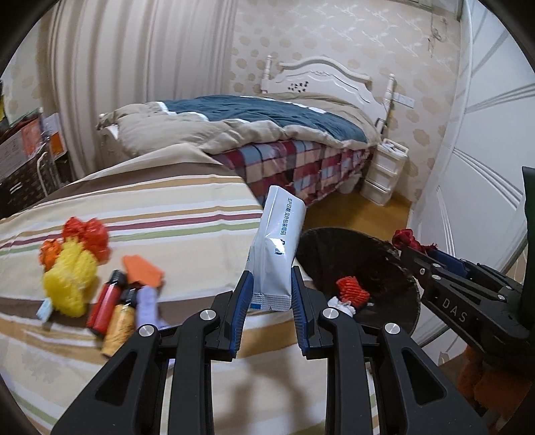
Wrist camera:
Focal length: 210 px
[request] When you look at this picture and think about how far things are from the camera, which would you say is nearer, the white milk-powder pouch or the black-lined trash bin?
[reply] white milk-powder pouch
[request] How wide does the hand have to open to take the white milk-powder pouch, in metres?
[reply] 0.027
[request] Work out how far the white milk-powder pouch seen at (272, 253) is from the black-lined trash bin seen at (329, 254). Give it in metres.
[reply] 0.314
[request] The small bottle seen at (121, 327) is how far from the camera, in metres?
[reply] 0.118
